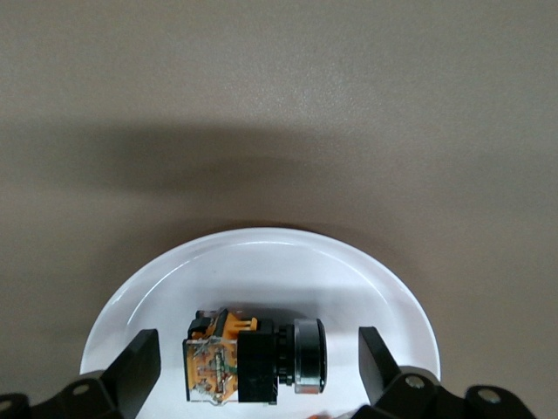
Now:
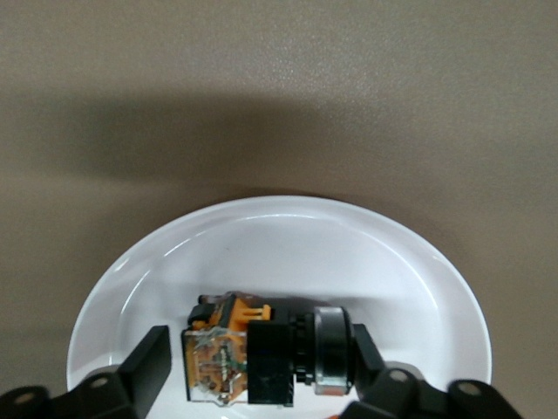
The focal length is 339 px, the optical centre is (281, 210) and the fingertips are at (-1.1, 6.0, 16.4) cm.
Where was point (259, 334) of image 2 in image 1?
[247, 342]
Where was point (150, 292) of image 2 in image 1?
[154, 306]
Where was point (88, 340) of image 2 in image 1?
[100, 347]
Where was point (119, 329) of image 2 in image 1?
[126, 339]
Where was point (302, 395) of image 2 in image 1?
[284, 394]
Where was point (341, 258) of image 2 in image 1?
[313, 277]
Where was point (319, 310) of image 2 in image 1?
[298, 322]
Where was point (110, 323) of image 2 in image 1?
[119, 333]
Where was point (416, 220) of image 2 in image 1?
[373, 243]
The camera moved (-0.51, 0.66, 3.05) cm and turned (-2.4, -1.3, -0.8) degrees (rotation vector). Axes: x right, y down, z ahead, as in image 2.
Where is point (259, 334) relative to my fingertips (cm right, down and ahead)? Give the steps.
In image 1: (247, 342)
Lens distortion: small
Corrected for the turn = (247, 342) rotated by (2.4, 1.3, 0.8) degrees = (254, 325)
Disparity in y = 325 - 334 = -9 px, too small to triangulate
Depth ≈ 13.1 cm
Right of the camera = (x - centre x) * depth / focal length = (259 - 281) * 13.1 / 339 = -0.9 cm
Down from the camera = (y - centre y) * depth / focal length = (334 - 210) * 13.1 / 339 = 4.8 cm
From the fingertips = (right, down, depth) - fingertips = (-0.9, 4.8, 13.1) - (-1.1, 6.0, 16.4) = (0.2, -1.2, -3.3) cm
Between the fingers? maybe
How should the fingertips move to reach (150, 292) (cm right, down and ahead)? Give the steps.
In image 1: (154, 306)
Lens distortion: small
Corrected for the turn = (154, 306) rotated by (2.4, 1.3, 0.8) degrees = (163, 288)
Disparity in x = 163 - 150 = 13 px
Pixels from centre = 163 - 281 = -118 px
Depth = (focal length * move right - pixels from centre * move ahead) / disparity = (339 * (-0.51) - (-118) * 3.05) / 13 = (-172.89 - (-359.9)) / 13 = 187.01 / 13 = 14.4 cm
Right of the camera = (x - centre x) * depth / focal length = (150 - 281) * 14.4 / 339 = -5.6 cm
Down from the camera = (y - centre y) * depth / focal length = (292 - 210) * 14.4 / 339 = 3.5 cm
From the fingertips = (right, down, depth) - fingertips = (-5.6, 3.5, 14.4) - (-1.1, 6.0, 16.4) = (-4.5, -2.5, -2.0) cm
Between the fingers? no
